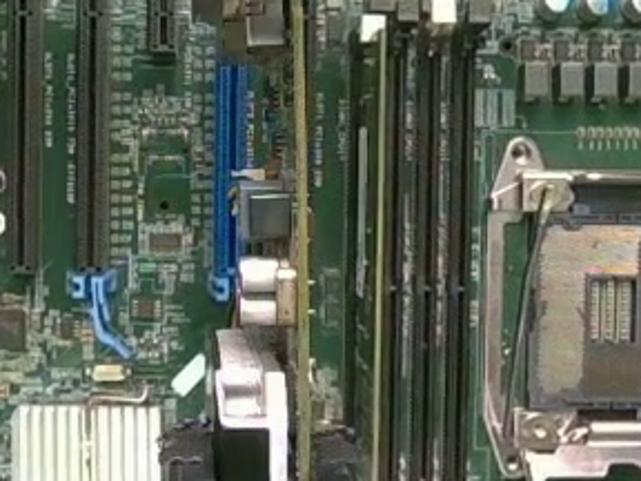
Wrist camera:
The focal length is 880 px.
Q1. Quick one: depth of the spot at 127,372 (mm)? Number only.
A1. 259

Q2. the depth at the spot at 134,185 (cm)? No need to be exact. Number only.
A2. 26

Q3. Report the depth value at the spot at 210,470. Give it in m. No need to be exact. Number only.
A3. 0.14

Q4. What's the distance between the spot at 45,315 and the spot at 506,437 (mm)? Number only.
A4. 143

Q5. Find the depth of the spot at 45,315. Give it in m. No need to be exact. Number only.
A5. 0.26

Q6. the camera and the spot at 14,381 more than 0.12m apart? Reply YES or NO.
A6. YES

